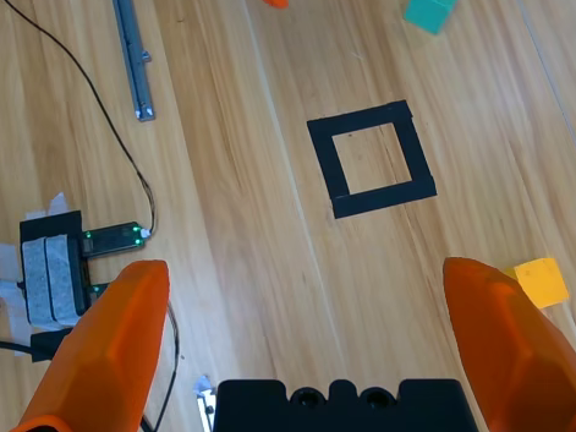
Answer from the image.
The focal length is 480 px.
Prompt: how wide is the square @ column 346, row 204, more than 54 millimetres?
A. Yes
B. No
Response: A

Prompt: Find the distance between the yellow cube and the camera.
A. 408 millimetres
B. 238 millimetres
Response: A

